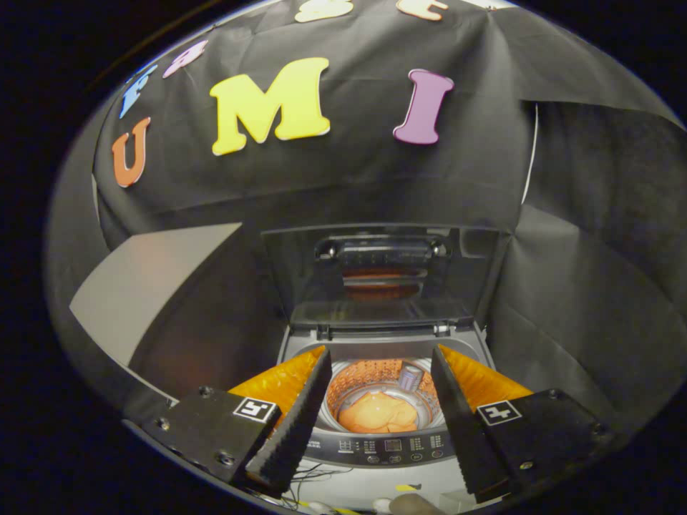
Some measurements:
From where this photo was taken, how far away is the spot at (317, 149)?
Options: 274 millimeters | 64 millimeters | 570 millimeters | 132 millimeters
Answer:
570 millimeters
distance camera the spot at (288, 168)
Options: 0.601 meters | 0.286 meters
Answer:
0.601 meters
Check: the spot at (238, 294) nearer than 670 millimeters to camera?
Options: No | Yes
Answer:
Yes
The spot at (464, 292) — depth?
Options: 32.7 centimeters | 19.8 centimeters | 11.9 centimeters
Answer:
32.7 centimeters
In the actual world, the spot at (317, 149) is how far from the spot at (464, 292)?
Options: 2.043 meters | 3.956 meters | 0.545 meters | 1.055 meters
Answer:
0.545 meters
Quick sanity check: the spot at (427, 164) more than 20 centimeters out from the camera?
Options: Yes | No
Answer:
Yes
